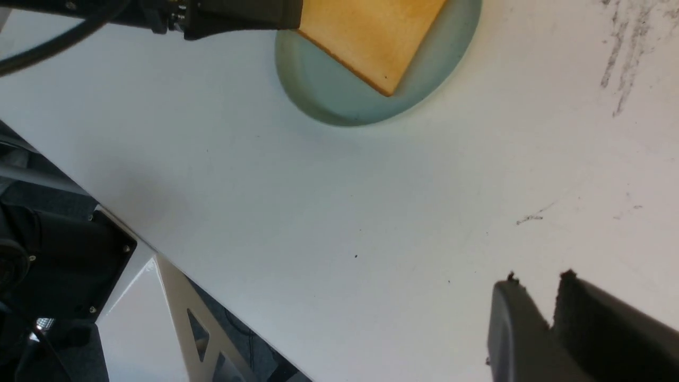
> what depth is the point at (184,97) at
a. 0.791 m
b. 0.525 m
b
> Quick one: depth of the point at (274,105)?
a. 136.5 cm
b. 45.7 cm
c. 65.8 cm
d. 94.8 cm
b
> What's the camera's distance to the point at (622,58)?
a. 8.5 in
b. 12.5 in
b
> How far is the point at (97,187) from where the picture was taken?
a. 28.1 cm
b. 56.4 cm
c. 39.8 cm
b
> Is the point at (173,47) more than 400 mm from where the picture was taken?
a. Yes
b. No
a
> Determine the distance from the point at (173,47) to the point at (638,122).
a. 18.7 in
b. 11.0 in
a
